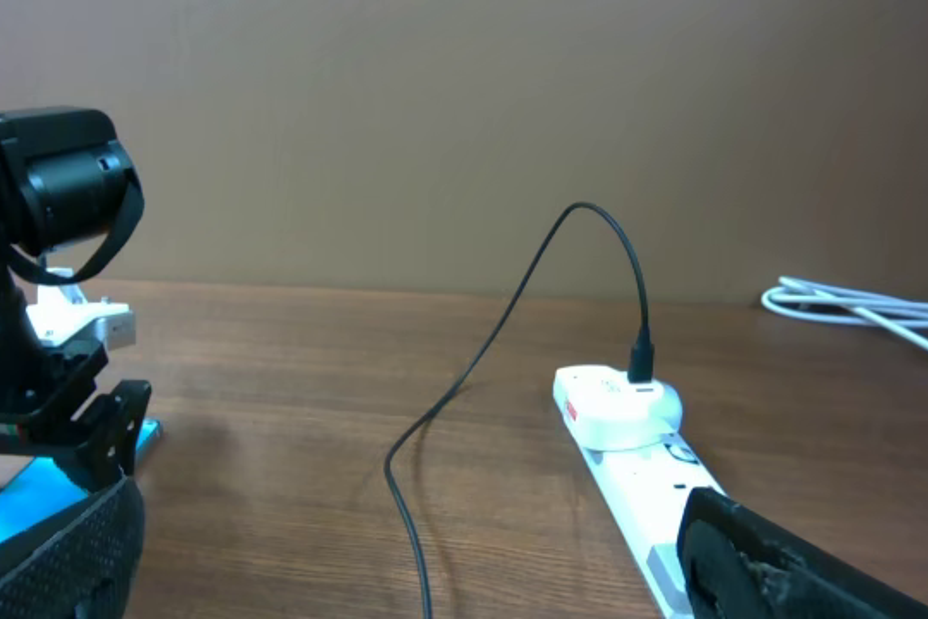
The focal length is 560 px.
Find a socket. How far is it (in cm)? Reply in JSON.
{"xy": [641, 449], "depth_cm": 35.0}
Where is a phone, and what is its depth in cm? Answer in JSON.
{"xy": [7, 506], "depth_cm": 33.4}
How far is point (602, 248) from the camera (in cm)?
61.0
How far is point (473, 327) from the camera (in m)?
0.566
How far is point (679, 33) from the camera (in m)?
0.513
